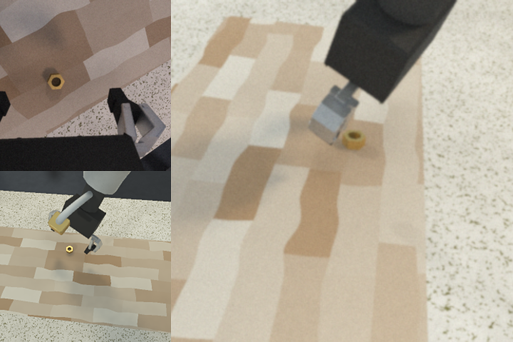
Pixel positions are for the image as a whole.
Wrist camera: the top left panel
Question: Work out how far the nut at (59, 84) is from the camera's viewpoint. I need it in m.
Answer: 0.185 m

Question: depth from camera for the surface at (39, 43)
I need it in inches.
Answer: 6.6 in

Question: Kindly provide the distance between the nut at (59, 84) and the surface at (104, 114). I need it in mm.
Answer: 95 mm

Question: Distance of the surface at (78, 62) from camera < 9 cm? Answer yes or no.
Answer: No

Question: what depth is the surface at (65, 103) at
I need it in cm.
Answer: 20.2 cm

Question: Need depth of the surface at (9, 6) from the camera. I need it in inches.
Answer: 5.8 in

